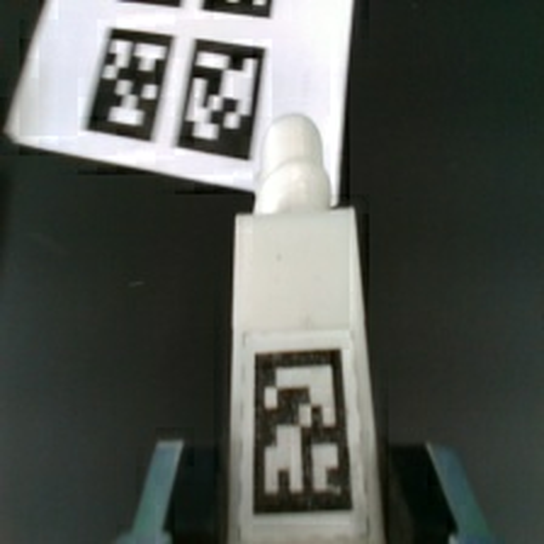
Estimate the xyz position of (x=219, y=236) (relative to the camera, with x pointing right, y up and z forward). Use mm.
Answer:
(-31, 10, 210)

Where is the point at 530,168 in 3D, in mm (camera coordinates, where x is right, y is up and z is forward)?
(132, 29, 199)

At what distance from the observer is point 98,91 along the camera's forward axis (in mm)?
245

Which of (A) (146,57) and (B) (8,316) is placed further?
(A) (146,57)

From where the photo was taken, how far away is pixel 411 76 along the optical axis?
22.2cm

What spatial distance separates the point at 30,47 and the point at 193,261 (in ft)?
0.519

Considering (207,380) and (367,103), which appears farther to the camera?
(367,103)

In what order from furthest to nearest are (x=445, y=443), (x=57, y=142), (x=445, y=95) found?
(x=57, y=142)
(x=445, y=95)
(x=445, y=443)

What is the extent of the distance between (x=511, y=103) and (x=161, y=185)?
0.197 m

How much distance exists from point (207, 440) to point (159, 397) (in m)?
0.029

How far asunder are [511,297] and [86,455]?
8.29 inches

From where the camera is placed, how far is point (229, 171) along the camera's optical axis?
0.719ft

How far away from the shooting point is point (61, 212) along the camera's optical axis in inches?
8.90

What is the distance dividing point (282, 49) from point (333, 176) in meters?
0.061

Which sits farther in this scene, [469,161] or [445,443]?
[469,161]

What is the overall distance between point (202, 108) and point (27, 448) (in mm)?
138

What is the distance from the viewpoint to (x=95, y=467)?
0.615 ft

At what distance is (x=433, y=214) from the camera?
0.653 feet

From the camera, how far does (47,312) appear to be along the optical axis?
21.1 cm

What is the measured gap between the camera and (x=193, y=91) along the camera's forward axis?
0.777ft

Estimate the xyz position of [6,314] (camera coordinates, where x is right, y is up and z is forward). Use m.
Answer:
(-0.150, -0.015, 0.213)

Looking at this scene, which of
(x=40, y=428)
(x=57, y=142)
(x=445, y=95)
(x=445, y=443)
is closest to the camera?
(x=445, y=443)

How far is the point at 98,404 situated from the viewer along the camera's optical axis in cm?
19.5
